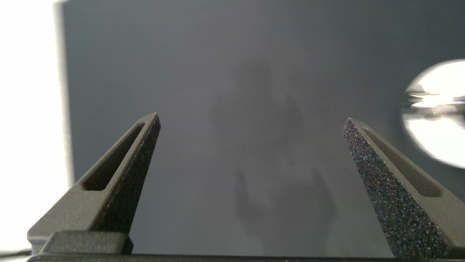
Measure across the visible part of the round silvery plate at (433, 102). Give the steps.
Actual size ≈ 12.2 cm
Edge pixels: (433, 66), (433, 157)
Apparent size = 157 - 66 = 91 px
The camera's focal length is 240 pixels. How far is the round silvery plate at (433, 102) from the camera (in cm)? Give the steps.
Depth = focal length × actual size / apparent size = 240 × 12.2 / 91 = 32.2 cm
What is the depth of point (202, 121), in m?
0.378
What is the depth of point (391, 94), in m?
0.321
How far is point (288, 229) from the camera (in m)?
0.322
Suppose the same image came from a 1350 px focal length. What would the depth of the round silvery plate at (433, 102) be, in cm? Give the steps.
Depth = focal length × actual size / apparent size = 1350 × 12.2 / 91 = 181.0 cm
